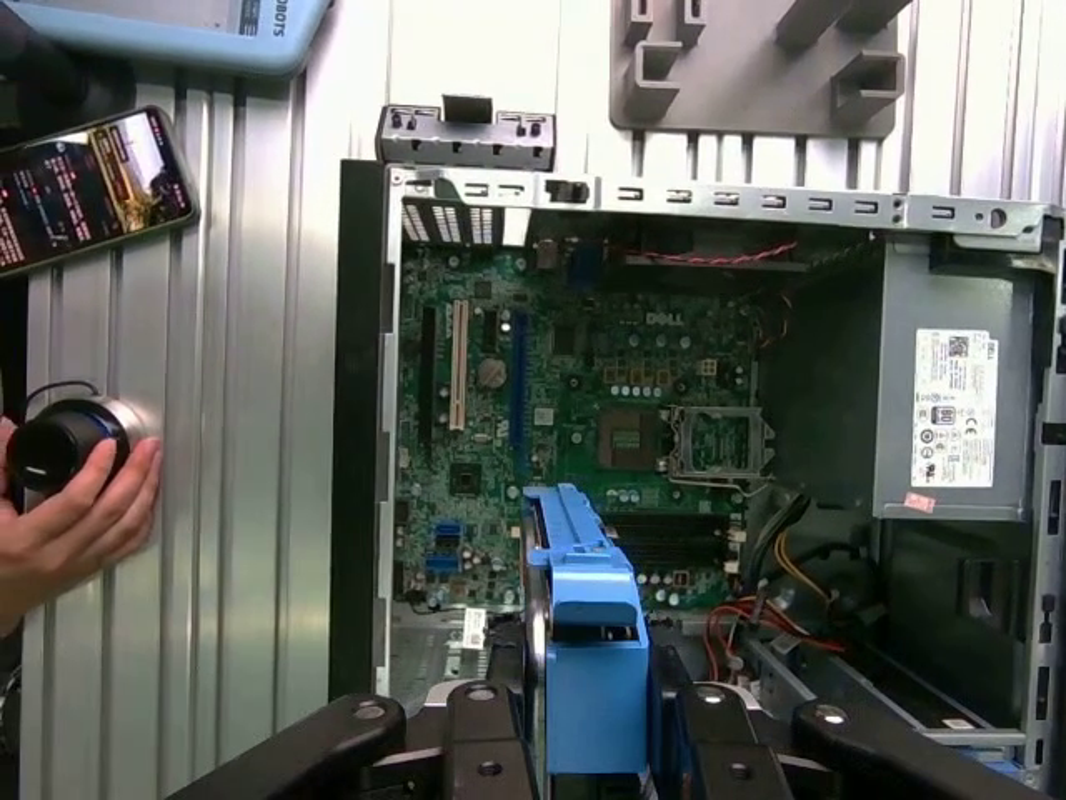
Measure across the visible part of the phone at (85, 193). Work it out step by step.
Real span ≈ 7.8 cm
Endpoints: (67, 133), (101, 246)
Span in pixels = √((101 − 67)² + (246 − 133)²) = 118 px
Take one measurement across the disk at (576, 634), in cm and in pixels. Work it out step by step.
Real span ≈ 2.6 cm
Endpoints: (527, 636), (649, 632)
Span in pixels = √((649 − 527)² + (636 − 632)²) = 122 px
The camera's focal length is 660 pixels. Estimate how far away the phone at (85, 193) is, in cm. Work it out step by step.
Distance from the camera = focal length × real span / span in pixels = 660 × 7.8 / 118 = 43.6 cm
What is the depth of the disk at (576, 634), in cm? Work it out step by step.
Distance from the camera = focal length × real span / span in pixels = 660 × 2.6 / 122 = 14.1 cm
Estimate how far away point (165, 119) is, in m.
0.441
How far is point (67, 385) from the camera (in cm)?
44.7
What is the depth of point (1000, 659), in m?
0.349
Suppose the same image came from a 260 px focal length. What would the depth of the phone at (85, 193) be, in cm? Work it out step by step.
Distance from the camera = focal length × real span / span in pixels = 260 × 7.8 / 118 = 17.2 cm
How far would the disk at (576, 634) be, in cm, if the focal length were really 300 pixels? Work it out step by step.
Distance from the camera = focal length × real span / span in pixels = 300 × 2.6 / 122 = 6.4 cm
